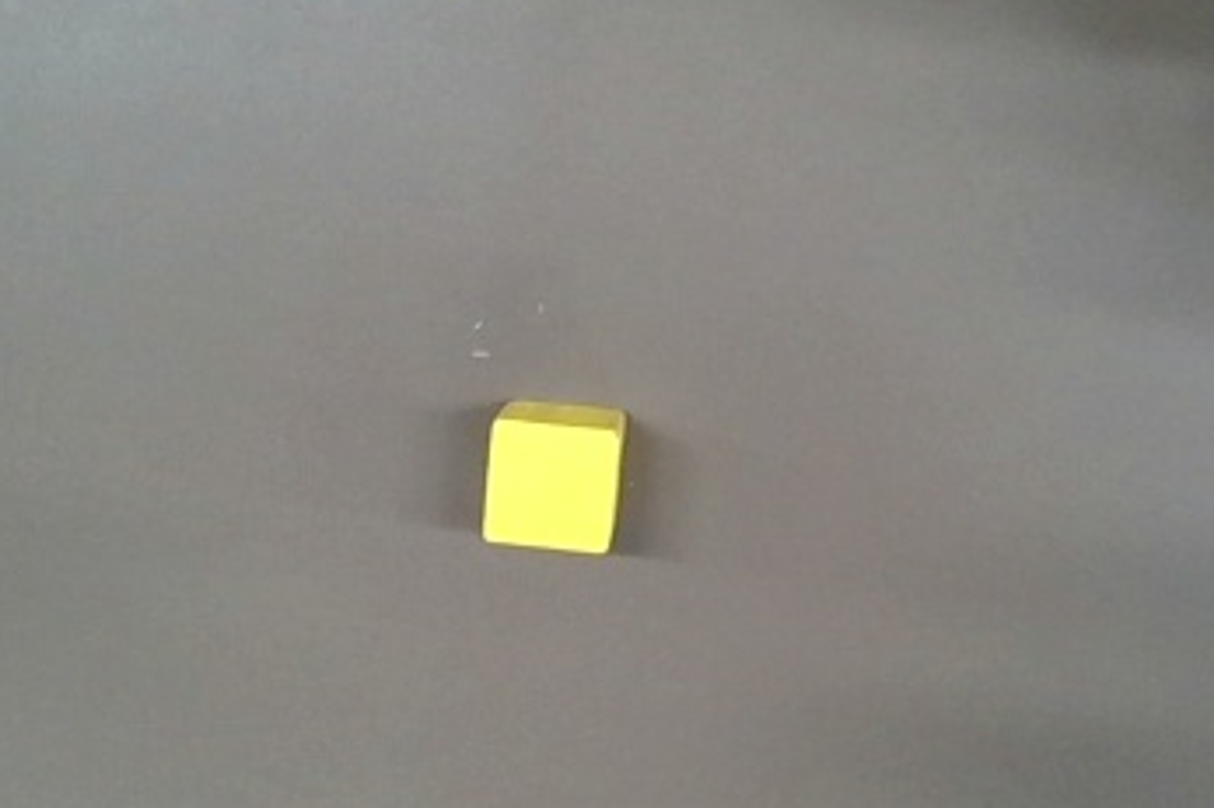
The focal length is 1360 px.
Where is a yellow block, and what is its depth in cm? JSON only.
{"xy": [558, 452], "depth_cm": 51.6}
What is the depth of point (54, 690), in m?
0.61
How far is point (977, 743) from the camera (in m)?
0.58
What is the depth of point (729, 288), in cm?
55.7
